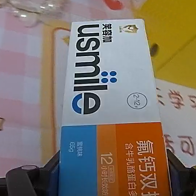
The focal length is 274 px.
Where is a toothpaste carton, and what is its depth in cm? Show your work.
Pixel: (112, 115)
Edges: (60, 127), (161, 124)
Size in pixels = √((161 − 60)² + (127 − 124)²) = 101 px
Actual size ≈ 4.6 cm
Depth = focal length × actual size / size in pixels = 274 × 4.6 / 101 = 12.5 cm
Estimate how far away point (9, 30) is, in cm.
25.6
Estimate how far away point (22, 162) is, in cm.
19.8
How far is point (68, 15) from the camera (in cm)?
31.6
